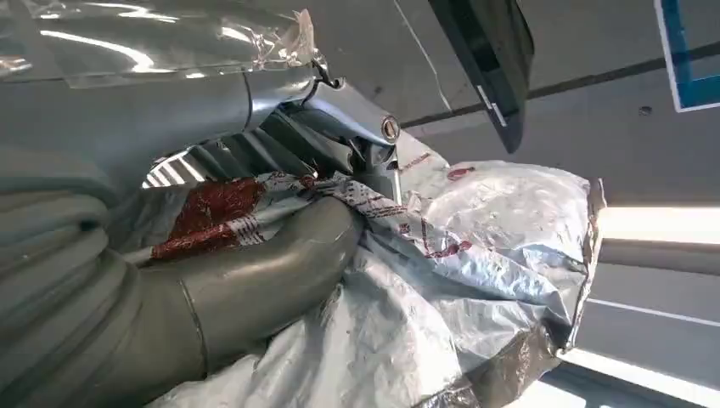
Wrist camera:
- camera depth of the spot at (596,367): 7 feet
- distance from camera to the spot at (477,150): 8 feet
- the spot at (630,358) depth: 6 feet
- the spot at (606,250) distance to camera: 8 feet
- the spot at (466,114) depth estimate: 7 feet
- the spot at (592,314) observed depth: 7 feet
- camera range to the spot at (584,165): 7 feet
